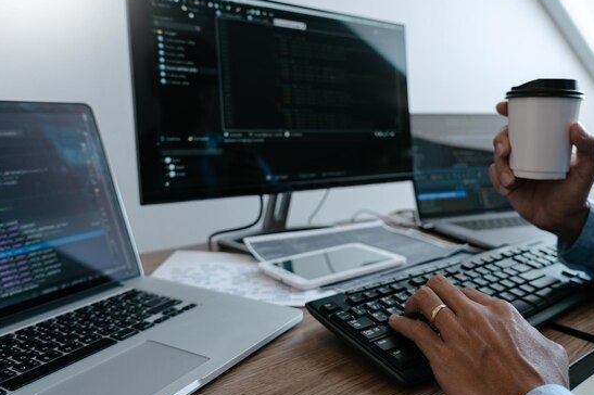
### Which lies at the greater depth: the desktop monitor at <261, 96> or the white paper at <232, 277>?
desktop monitor

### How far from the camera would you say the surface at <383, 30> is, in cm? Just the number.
106.9

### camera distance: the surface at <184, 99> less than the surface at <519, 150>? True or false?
false

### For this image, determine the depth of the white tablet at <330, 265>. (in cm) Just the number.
81.7

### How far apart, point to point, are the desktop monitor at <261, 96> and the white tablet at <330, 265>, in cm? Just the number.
28.7

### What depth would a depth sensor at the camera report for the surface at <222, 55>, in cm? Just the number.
88.8

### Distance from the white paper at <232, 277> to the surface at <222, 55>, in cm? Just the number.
32.1

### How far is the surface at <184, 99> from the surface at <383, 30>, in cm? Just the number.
39.3

